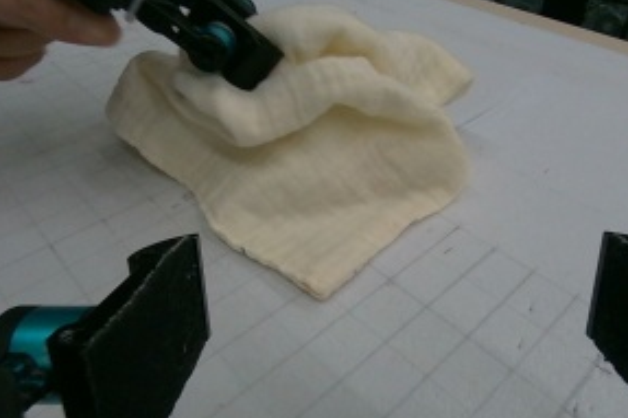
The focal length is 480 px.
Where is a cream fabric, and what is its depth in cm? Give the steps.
Pixel: (318, 158)
Edge pixels: (206, 215), (387, 34)
Apparent size = sqrt((387 - 206)^2 + (215 - 34)^2) = 256 px
True size: about 11.5 cm
Distance from the camera = focal length * true size / apparent size = 480 * 11.5 / 256 = 21.6 cm
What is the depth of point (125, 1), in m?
0.173
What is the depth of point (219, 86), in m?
0.197
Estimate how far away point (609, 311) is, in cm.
9.4
